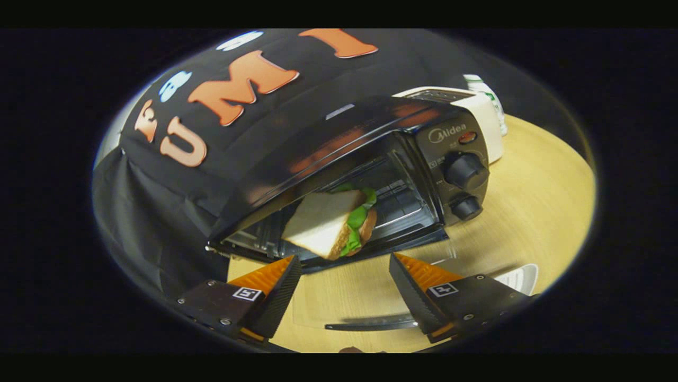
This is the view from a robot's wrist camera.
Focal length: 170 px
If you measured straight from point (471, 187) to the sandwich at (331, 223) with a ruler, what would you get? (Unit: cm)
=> Best guess: 16.1 cm.
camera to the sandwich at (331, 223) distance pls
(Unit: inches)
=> Roughly 8.3 in from the viewpoint.
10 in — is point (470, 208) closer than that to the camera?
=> yep
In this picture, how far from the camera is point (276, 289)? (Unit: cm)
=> 8.6 cm.
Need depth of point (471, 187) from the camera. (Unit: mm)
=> The depth is 96 mm.
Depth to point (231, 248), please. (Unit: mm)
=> The camera is 216 mm from point (231, 248).
